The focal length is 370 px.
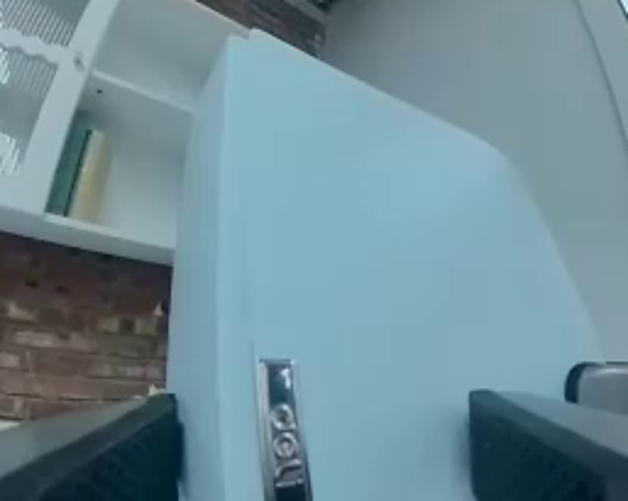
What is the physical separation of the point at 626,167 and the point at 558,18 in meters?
0.499

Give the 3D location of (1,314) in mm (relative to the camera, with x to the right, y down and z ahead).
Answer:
(-777, 176, 777)

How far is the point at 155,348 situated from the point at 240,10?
4.510 ft

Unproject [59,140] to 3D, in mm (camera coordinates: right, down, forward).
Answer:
(-497, -202, 623)

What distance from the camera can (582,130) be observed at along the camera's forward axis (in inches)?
28.93

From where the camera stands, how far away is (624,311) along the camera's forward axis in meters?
0.623

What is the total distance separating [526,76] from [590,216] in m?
0.440

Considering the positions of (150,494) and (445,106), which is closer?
(150,494)

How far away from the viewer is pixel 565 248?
741 millimetres

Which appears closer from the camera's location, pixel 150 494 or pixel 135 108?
pixel 150 494

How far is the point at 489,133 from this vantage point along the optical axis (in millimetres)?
932

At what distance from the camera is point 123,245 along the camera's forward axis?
0.783 meters

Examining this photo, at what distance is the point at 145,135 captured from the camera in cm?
93.3

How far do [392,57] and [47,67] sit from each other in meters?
1.147

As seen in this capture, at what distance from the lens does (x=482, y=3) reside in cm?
100.2

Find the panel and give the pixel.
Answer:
(357, 292)

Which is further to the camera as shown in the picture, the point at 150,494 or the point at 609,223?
the point at 609,223

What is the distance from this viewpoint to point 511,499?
0.069m
